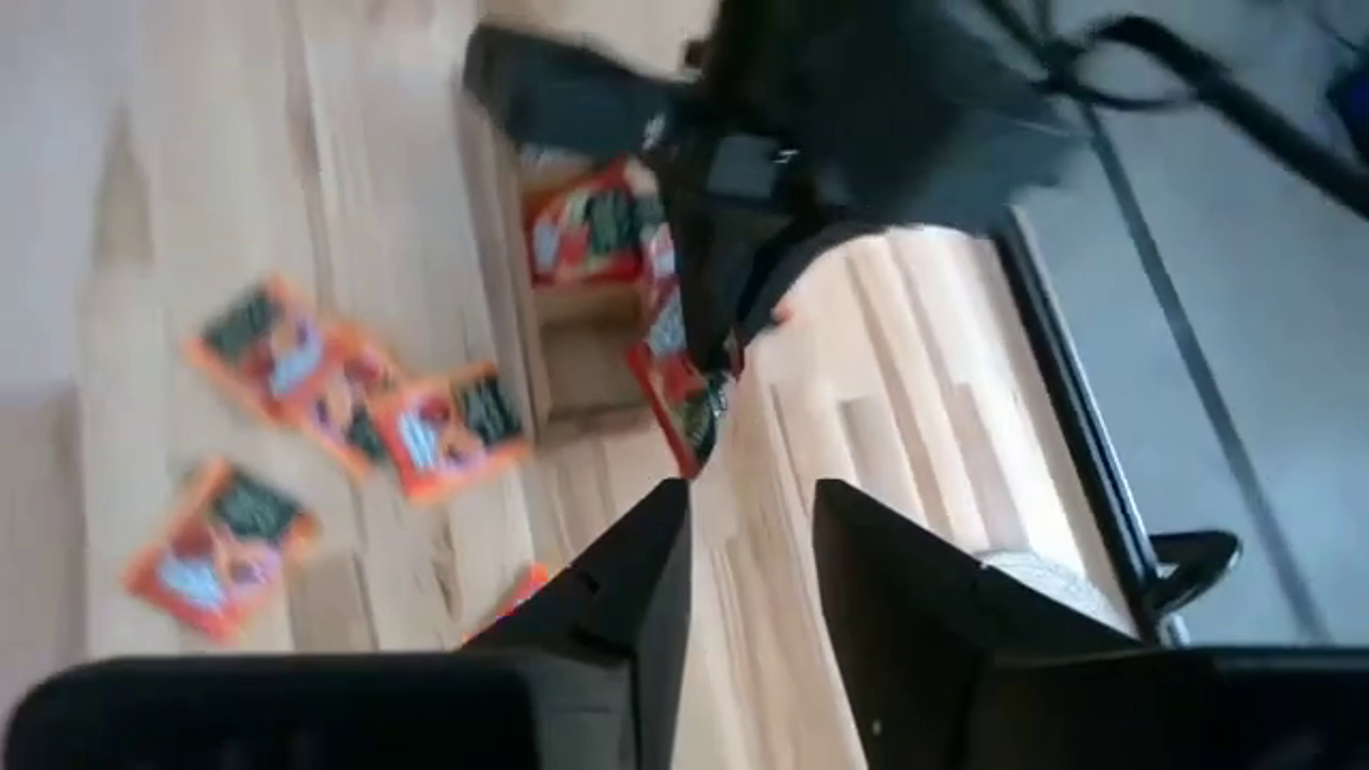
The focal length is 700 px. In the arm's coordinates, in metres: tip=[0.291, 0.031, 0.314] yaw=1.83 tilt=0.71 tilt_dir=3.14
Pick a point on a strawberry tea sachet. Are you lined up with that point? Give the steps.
Strawberry tea sachet: pixel (206, 574)
Going straight down, the gripper lands at: (596, 586)
Error right in the picture ≈ -0.206 m
Error up in the picture ≈ 0.003 m
Picture right, in the arm's axes = (cos(yaw), sin(yaw)) = (cos(1.83), sin(1.83)) = (-0.256, 0.967)
Picture up, in the arm's axes = (-sin(yaw), cos(yaw)) = (-0.967, -0.256)
Move = error right · picture right + error up · picture up = -0.206 · (-0.256, 0.967) + 0.003 · (-0.967, -0.256) = (0.050, -0.200) m
New position = tip + move = (0.291, 0.031) + (0.050, -0.200) = (0.341, -0.169) m
Length of the move = √(0.050² + (-0.200)²) = 0.206 m
Lined up (within 0.02 m)? 0.206 ≥ 0.02, so no
